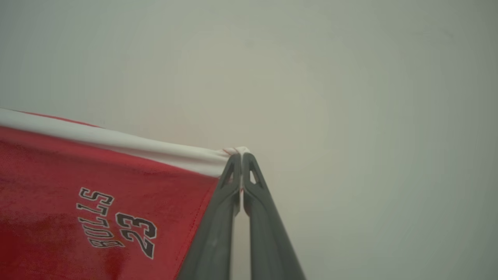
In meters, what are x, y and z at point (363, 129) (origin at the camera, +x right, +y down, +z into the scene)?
(0.171, -0.039, 0.284)

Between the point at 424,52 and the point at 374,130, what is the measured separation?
0.129m

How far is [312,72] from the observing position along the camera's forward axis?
29.4cm

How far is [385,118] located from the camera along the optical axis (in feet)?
0.911

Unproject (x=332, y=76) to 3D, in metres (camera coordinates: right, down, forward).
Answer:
(0.126, -0.120, 0.288)

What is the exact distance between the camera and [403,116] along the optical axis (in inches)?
10.74

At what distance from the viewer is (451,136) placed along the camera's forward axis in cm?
25.9

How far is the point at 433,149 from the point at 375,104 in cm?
10.5

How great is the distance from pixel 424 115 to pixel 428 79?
0.172ft

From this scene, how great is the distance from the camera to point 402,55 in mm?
267

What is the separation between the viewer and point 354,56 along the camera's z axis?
11.00 inches

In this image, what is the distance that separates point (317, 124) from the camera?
0.981 feet

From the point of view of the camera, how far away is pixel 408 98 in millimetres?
270

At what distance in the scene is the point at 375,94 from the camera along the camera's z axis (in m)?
0.278

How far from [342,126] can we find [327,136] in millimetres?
25

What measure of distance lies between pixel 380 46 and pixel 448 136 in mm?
162

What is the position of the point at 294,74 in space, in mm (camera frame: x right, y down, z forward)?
(72, -127, 300)
